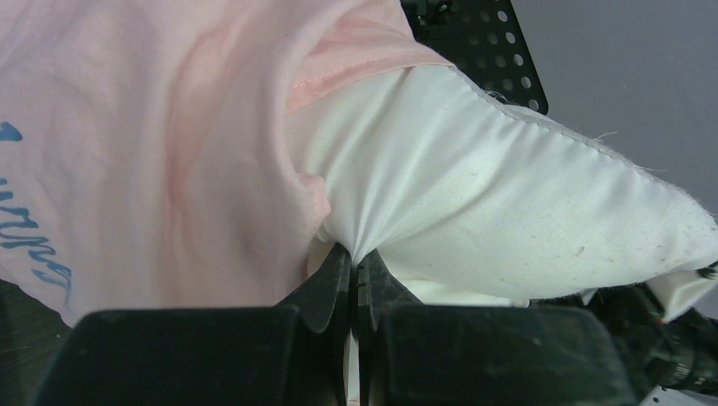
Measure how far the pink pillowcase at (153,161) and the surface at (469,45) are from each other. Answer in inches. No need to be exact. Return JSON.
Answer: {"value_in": 23}
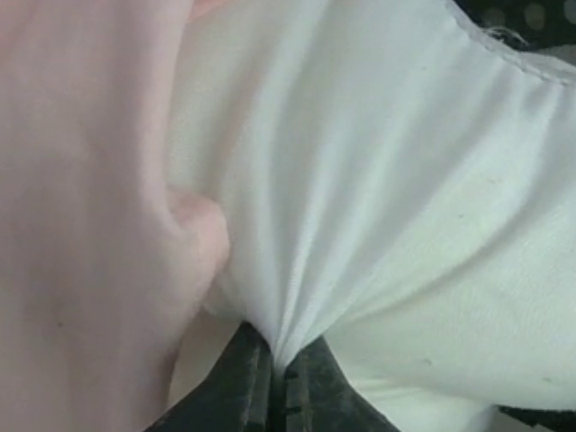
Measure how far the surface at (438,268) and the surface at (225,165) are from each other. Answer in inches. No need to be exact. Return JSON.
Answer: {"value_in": 2}
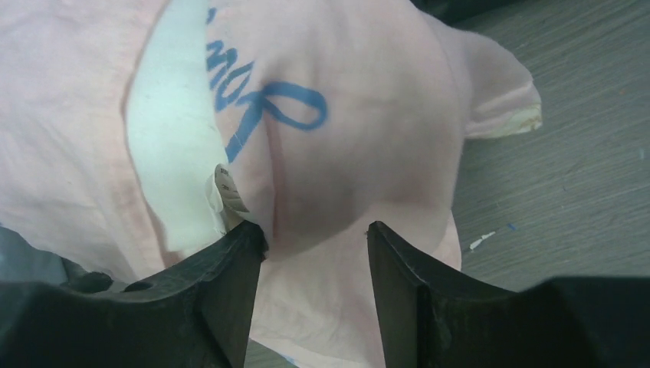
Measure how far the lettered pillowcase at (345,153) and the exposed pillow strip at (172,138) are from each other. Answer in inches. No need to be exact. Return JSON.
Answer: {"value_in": 3}
